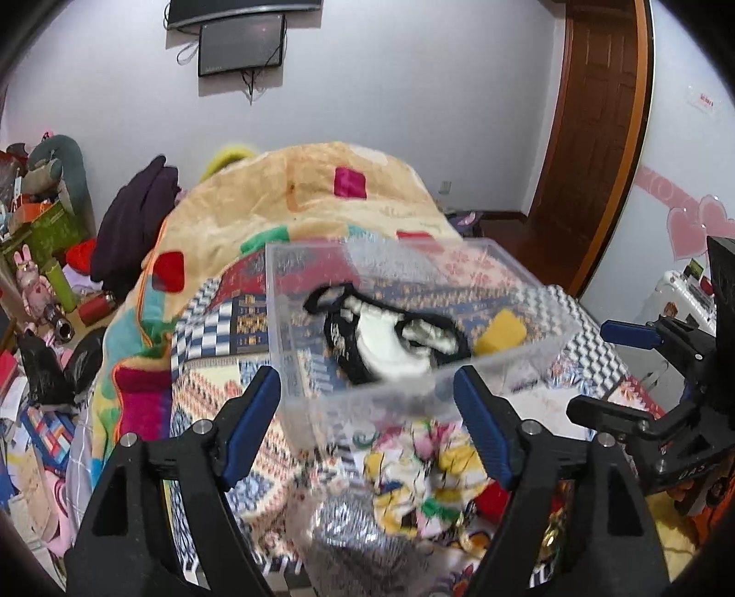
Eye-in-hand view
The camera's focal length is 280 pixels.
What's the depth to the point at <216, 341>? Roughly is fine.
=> 24 cm
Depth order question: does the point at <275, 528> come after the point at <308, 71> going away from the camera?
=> No
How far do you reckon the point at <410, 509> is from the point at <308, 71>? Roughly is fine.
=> 154 cm
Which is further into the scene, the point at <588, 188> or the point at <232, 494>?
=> The point at <588, 188>
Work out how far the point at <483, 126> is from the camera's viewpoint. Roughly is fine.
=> 150 cm
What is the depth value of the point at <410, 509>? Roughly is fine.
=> 12 cm
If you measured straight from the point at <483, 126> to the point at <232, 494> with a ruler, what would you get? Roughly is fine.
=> 203 cm
